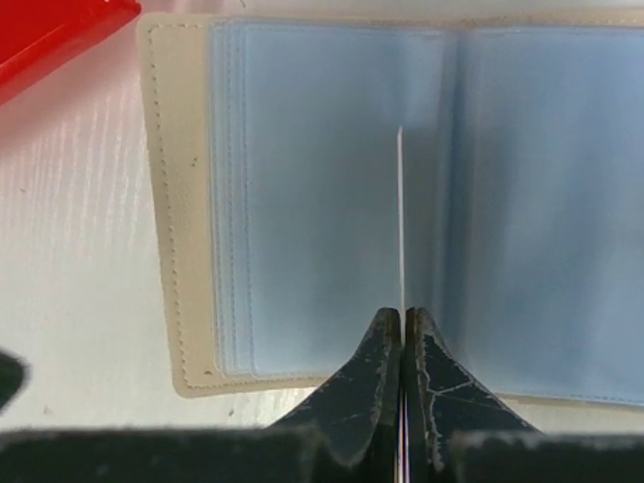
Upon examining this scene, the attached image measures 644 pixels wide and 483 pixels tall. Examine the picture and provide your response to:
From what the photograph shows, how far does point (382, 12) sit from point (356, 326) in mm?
88

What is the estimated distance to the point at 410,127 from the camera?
0.527 feet

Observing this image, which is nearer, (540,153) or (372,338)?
(372,338)

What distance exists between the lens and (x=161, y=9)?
0.621 feet

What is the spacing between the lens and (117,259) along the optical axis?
20.7 cm

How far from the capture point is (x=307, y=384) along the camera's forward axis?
0.18m

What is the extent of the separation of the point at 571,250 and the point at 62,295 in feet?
0.54

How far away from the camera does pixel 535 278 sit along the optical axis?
0.15m

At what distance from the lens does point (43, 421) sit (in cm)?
22.6

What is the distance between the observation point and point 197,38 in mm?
163

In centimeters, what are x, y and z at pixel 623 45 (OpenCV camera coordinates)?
(7.4, -4.8, 14.0)

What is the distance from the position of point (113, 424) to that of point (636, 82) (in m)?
0.19

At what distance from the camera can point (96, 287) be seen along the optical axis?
8.31 inches

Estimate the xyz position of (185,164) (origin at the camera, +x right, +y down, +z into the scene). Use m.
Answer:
(-0.035, -0.021, 0.170)

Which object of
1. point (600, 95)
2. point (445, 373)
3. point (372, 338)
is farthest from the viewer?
point (600, 95)

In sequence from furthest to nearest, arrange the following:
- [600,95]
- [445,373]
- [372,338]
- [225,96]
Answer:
[225,96] > [600,95] > [372,338] > [445,373]

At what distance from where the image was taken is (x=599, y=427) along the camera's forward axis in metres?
0.16

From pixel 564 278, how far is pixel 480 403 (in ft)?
0.26

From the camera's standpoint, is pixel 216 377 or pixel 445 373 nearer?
pixel 445 373

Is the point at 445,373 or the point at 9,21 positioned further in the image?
the point at 9,21

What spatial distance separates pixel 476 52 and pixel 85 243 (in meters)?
0.14

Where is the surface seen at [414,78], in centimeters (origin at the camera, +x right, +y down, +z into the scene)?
(2.5, -4.3, 15.8)

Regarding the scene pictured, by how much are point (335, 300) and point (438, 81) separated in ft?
0.21
